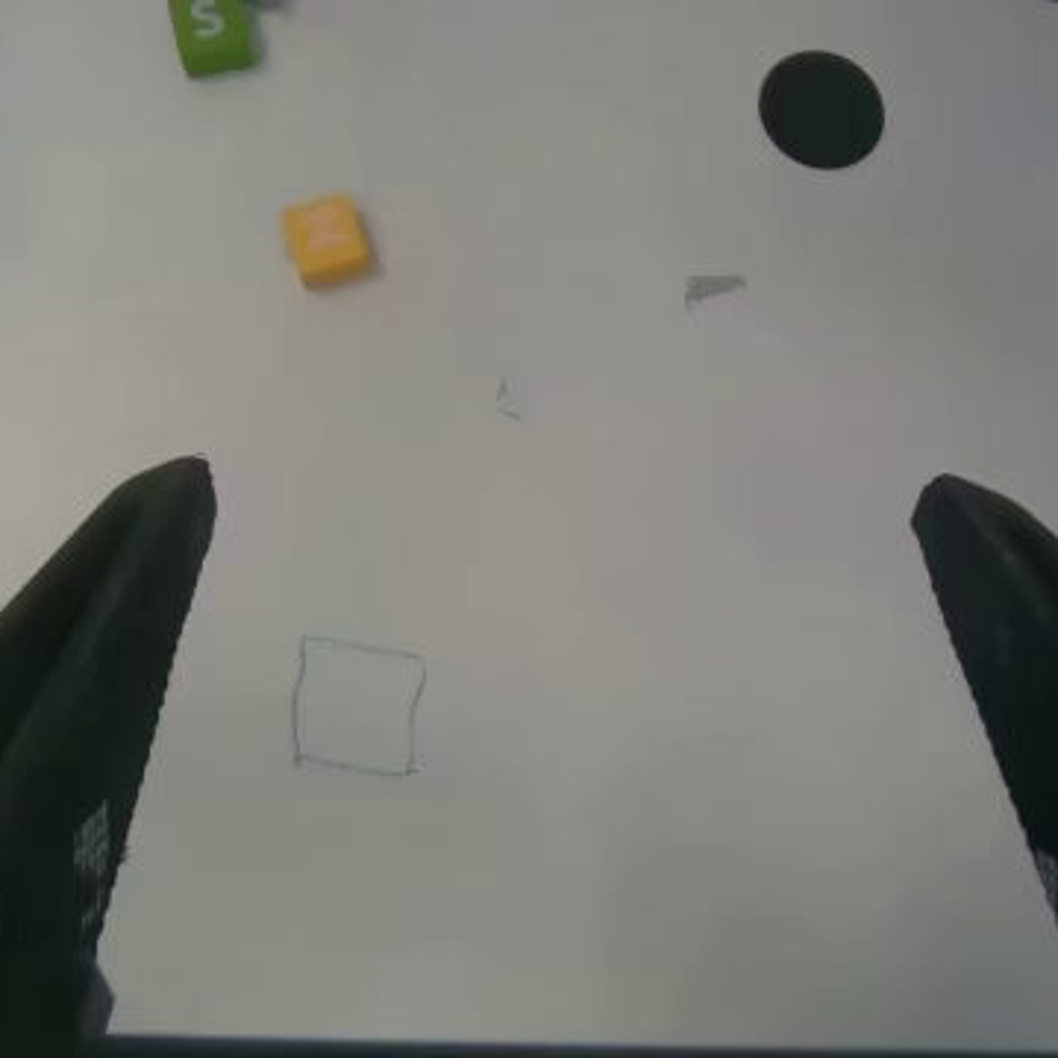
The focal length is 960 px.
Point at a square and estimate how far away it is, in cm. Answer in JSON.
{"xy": [362, 680], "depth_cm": 37.9}
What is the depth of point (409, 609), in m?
0.39
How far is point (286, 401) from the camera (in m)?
0.39
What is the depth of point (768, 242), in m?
0.42
